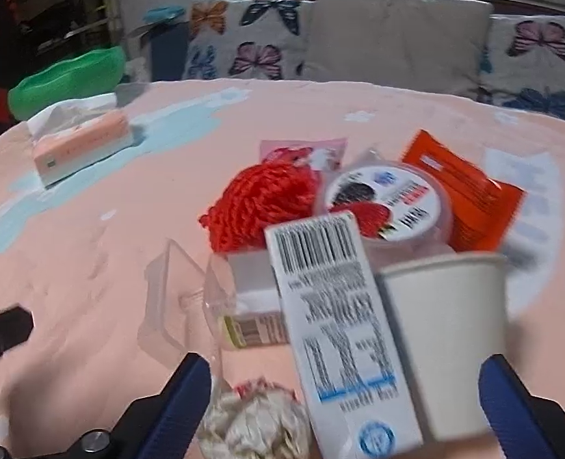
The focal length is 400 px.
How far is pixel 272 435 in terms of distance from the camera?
0.513 ft

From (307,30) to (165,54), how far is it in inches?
29.00

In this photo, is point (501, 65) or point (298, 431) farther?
point (501, 65)

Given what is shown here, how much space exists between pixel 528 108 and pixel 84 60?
1.153 metres

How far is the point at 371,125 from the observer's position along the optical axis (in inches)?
20.17

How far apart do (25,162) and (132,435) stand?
2.335 feet

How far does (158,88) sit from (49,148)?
355 millimetres

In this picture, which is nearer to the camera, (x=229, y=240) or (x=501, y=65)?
(x=229, y=240)

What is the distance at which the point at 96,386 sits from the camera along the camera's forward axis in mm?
239

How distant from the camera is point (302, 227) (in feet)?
0.568

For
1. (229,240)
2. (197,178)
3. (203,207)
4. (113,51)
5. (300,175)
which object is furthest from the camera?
(113,51)

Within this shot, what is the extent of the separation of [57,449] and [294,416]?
0.167 metres

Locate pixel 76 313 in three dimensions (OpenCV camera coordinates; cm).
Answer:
(-17.3, 6.6, 29.7)

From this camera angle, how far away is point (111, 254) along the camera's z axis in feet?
1.162

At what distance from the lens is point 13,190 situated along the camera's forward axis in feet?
1.734

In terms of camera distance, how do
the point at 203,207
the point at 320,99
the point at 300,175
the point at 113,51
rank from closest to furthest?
the point at 300,175
the point at 203,207
the point at 320,99
the point at 113,51

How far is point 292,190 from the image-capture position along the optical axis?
0.869ft

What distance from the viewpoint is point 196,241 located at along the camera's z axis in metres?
0.352

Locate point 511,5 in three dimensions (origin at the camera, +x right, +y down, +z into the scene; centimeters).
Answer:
(83.3, -88.6, 118.0)

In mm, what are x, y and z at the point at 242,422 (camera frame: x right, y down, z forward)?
(-20, 85, 164)

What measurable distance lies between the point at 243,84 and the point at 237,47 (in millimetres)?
704

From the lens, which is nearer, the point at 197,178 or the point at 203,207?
the point at 203,207

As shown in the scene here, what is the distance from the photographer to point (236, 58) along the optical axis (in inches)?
52.51
